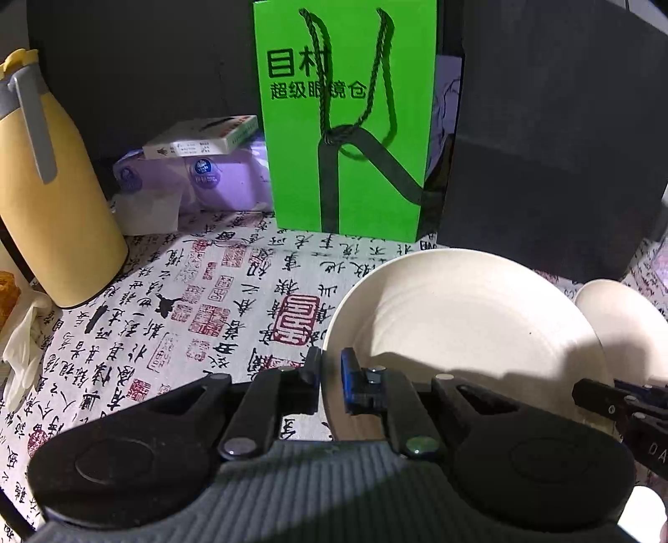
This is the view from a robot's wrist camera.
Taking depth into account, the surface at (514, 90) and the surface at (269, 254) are 12.0 inches apart.
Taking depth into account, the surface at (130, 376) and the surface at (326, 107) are 12.6 inches apart.
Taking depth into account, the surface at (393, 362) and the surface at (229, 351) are 5.8 inches apart.
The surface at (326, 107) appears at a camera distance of 10.8 inches.
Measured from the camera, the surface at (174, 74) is 70.0 inches away.
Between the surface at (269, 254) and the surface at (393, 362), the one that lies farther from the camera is the surface at (269, 254).
